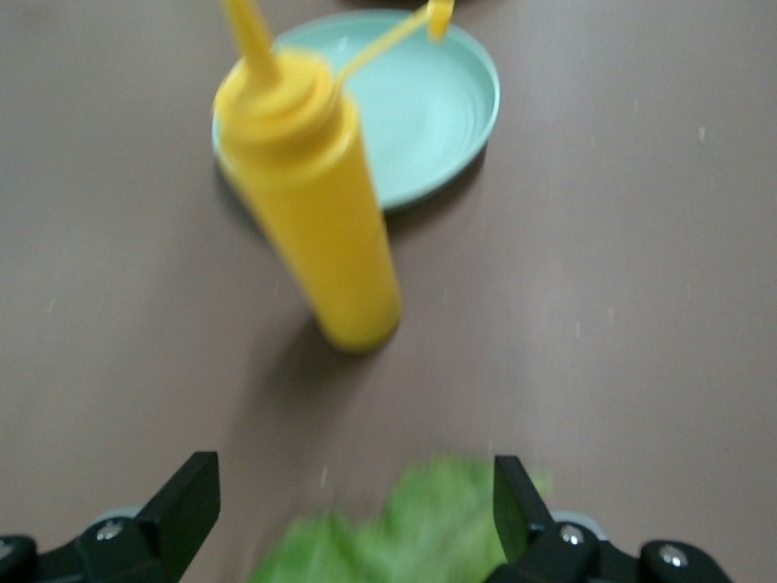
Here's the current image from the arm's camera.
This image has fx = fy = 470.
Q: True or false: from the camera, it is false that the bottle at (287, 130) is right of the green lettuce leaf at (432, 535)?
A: true
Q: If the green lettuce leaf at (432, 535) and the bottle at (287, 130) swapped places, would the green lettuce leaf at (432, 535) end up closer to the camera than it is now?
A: yes
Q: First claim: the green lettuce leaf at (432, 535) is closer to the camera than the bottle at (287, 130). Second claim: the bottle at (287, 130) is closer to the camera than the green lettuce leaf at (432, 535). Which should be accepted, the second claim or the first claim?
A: the second claim
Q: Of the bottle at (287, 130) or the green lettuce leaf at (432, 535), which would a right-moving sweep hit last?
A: the green lettuce leaf
